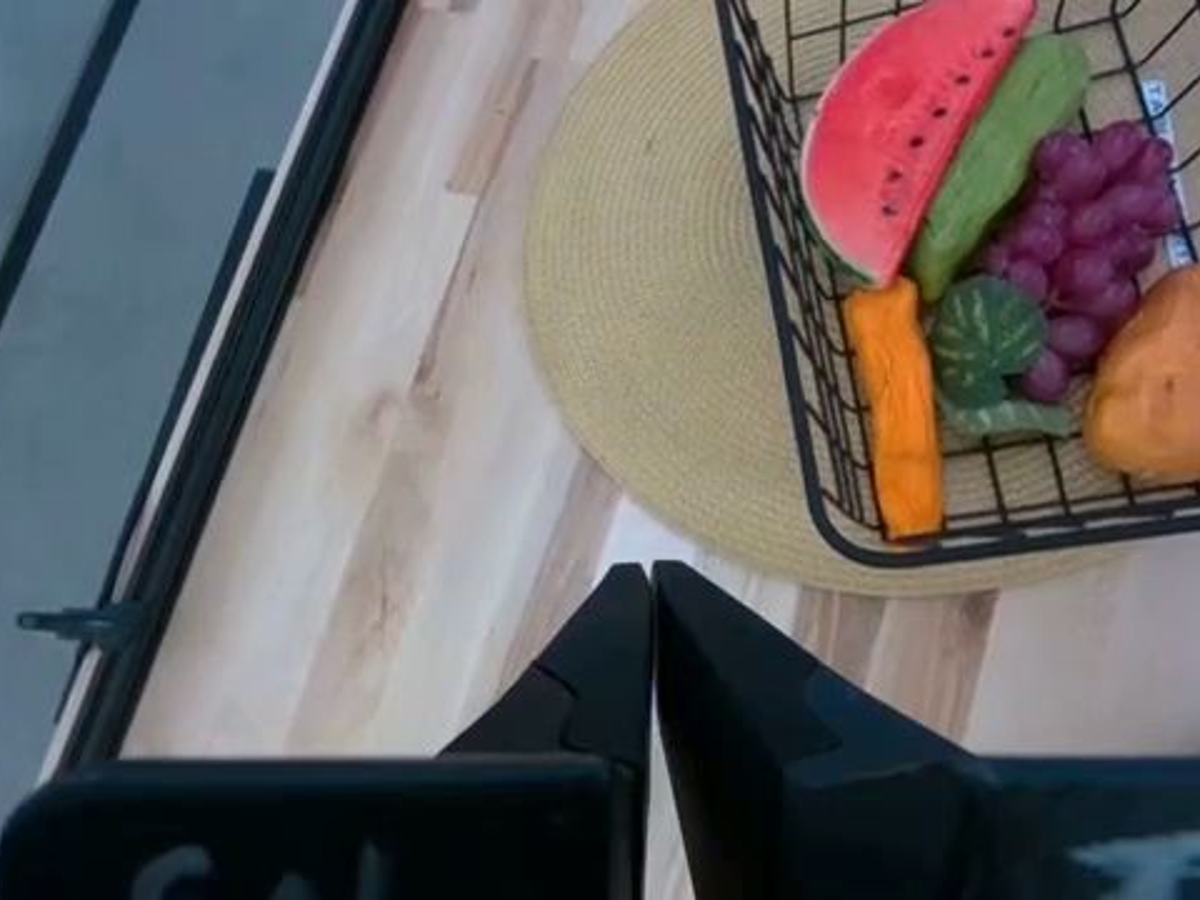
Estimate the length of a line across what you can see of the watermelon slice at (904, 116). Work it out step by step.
True size ≈ 6.3 cm
Opposite edges: (834, 79), (955, 144)
Size in the image = sqrt((955 - 834)^2 + (144 - 79)^2) = 137 px
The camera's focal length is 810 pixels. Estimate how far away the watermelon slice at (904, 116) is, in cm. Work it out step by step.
Distance from the camera = focal length * true size / size in the image = 810 * 6.3 / 137 = 37.2 cm
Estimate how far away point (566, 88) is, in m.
0.462
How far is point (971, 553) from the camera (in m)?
0.249
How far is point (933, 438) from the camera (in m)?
0.347
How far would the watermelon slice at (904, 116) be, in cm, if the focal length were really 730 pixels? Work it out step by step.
Distance from the camera = focal length * true size / size in the image = 730 * 6.3 / 137 = 33.6 cm
